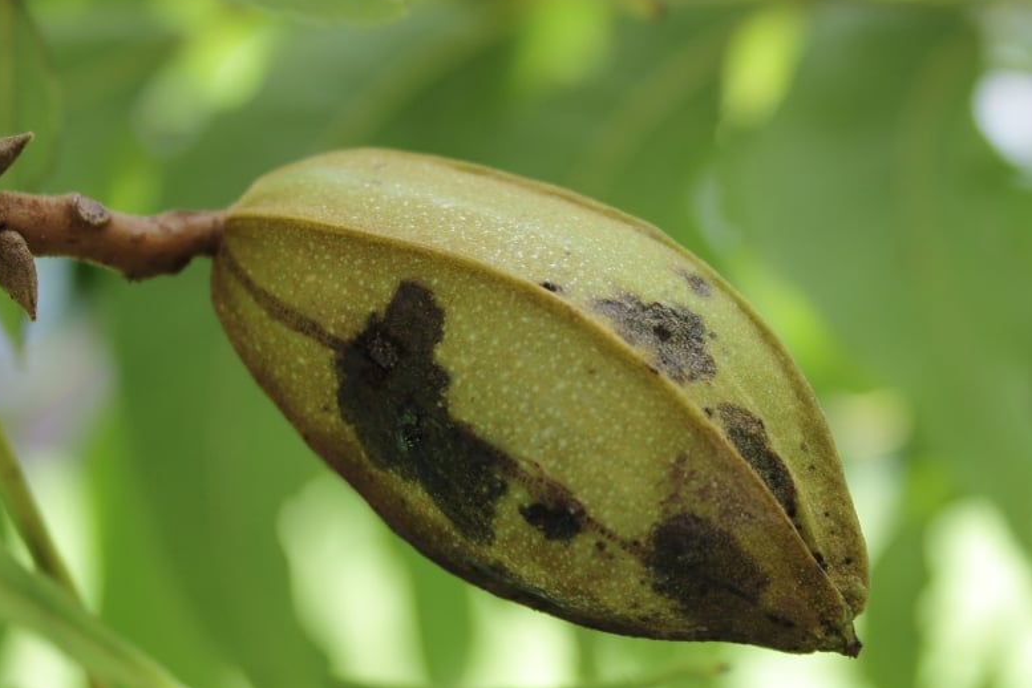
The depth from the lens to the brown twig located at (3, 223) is 5.5 inches.
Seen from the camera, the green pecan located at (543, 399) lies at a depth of 5.6 inches.
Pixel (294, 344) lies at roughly 5.9 inches from the camera.
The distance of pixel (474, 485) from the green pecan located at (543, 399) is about 0.3 inches.
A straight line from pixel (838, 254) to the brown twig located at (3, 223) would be 5.3 inches long.
